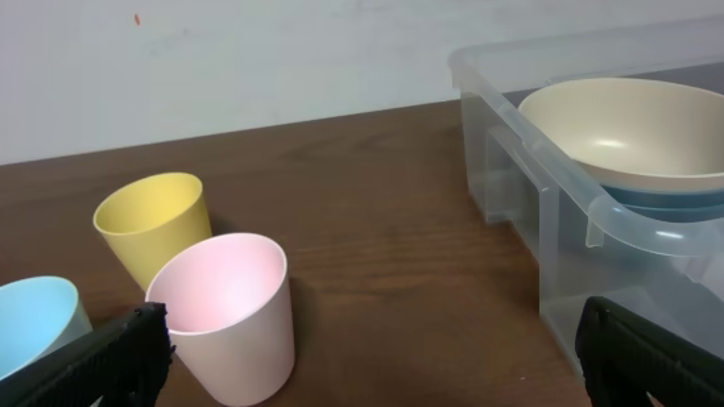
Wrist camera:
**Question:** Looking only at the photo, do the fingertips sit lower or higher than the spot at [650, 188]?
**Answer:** In the photo, the fingertips appear lower than the spot at [650, 188].

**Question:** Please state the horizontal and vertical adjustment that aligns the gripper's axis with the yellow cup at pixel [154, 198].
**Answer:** Go 168 millimetres to the left and 98 millimetres down.

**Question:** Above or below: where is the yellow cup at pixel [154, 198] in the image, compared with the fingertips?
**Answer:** The yellow cup at pixel [154, 198] appears above the fingertips in the image.

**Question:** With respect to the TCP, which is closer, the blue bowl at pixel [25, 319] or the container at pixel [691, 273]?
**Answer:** The answer is the container.

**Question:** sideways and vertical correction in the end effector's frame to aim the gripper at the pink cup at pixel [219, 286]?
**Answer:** To line the gripper up with the pink cup at pixel [219, 286] in its own frame, it should move 93 millimetres to the left and 117 millimetres down.

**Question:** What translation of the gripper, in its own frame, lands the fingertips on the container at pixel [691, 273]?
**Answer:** The TCP reaches the container at pixel [691, 273] after a tool-frame translation of 144 millimetres to the right, 50 millimetres down and 77 millimetres forward.

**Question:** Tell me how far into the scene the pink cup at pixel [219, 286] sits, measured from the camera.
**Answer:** I'd estimate 276 millimetres.

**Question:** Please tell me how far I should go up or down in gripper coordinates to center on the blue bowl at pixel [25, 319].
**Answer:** The gripper's vertical error to the blue bowl at pixel [25, 319], expressed in its own frame, is 118 millimetres down.

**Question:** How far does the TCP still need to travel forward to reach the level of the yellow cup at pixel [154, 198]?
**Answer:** 227 millimetres or so.

